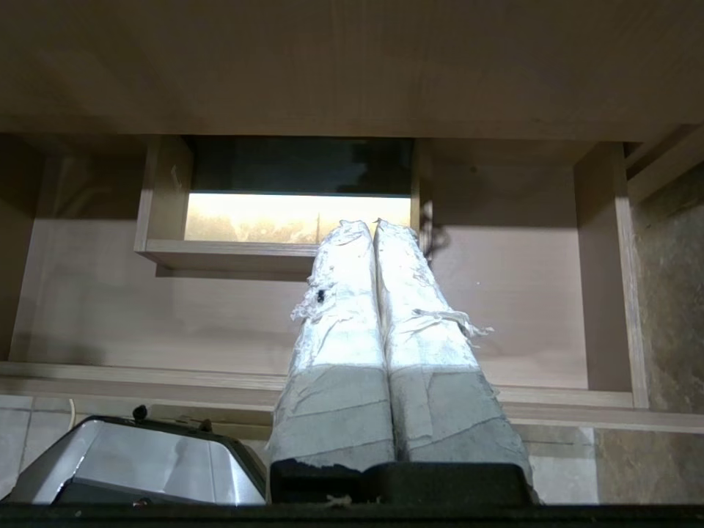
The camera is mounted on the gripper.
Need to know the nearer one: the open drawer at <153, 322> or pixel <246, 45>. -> pixel <246, 45>
